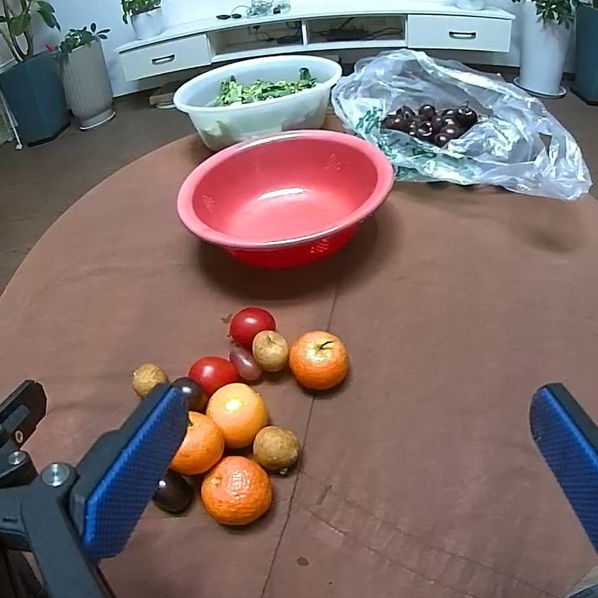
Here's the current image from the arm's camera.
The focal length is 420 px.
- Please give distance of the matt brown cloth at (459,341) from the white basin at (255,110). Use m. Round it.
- 0.34m
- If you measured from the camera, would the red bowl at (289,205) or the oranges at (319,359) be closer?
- the oranges
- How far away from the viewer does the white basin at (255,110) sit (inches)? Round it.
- 18in
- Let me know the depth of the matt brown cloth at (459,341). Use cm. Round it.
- 29cm
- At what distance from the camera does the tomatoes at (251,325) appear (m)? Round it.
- 0.28m
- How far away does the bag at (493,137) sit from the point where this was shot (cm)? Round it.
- 40cm
